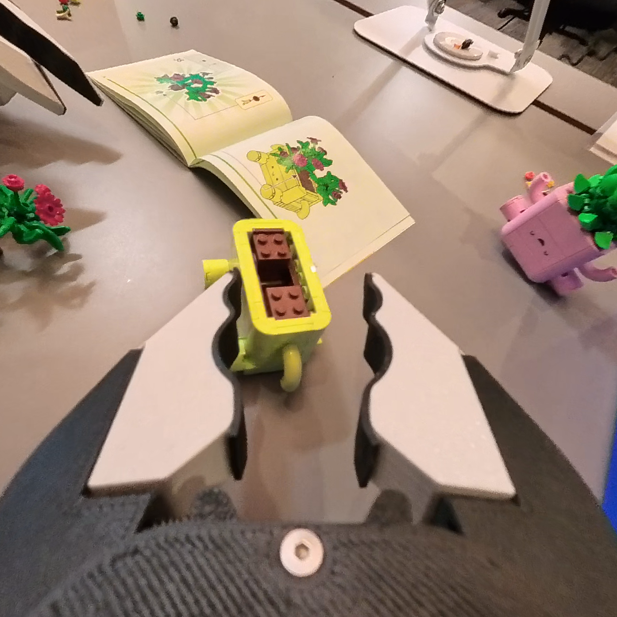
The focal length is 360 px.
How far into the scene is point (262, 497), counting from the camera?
15.1 centimetres.
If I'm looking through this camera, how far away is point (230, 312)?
10.6 centimetres.
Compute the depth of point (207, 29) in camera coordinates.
36.1 centimetres.
